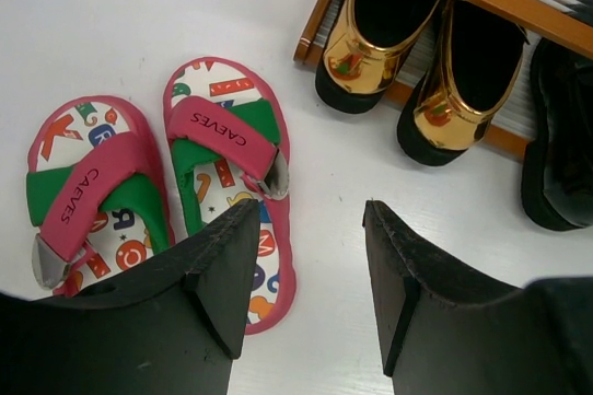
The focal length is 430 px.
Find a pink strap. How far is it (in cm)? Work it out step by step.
Pixel: (119, 157)
Edge pixels: (46, 243), (139, 139)
Apparent size = √((139 − 46)² + (243 − 139)²) = 140 px
True size ≈ 10.4 cm
Depth = focal length × true size ÷ apparent size = 430 × 10.4 ÷ 140 = 31.9 cm
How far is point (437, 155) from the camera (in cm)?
40.0
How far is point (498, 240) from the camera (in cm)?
45.0
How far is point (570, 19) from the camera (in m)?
0.328
